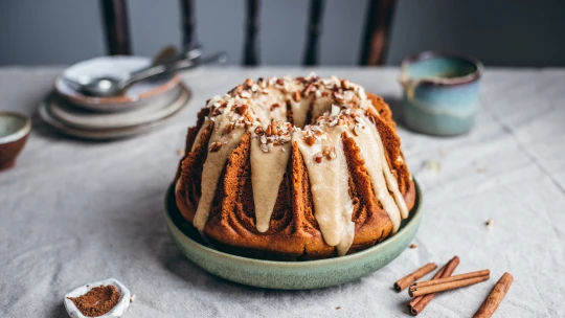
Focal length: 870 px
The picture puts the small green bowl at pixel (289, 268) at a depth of 78.0 cm.
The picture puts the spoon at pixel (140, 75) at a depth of 113.3 cm.
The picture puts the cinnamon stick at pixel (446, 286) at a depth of 82.2 cm.
